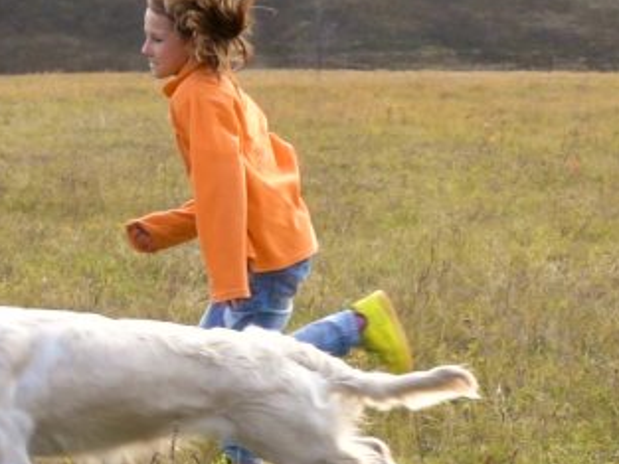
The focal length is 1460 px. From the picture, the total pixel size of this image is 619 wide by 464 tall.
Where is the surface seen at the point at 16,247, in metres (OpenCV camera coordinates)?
(-1.94, 0.11, 9.93)

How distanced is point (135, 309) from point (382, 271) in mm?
1649

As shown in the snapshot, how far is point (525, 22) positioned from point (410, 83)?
84.4ft

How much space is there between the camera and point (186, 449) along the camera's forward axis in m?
5.77

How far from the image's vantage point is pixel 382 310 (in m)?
5.69

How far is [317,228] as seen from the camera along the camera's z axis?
1071 centimetres

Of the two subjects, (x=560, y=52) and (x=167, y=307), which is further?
(x=560, y=52)

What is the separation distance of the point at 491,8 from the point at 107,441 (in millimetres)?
48261

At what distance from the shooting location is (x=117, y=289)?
8595 mm

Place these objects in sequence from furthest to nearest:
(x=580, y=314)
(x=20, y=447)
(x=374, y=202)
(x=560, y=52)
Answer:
(x=560, y=52) → (x=374, y=202) → (x=580, y=314) → (x=20, y=447)

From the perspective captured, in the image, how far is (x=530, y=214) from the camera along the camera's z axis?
11.4 meters

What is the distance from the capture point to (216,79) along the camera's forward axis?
17.3ft

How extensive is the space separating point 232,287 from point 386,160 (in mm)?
9709

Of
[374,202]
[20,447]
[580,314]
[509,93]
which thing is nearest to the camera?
[20,447]

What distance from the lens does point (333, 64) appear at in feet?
151

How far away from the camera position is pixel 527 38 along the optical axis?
159 ft

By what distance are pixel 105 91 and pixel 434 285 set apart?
16.2 metres

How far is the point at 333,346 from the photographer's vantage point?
5.61 m

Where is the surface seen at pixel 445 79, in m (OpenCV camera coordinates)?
(2.54, -2.83, 27.18)

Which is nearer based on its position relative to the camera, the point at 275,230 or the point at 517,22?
the point at 275,230

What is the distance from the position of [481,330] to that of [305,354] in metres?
2.93

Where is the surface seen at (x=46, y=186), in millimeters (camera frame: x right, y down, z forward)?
(-2264, -391, 12903)

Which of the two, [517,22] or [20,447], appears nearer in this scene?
[20,447]
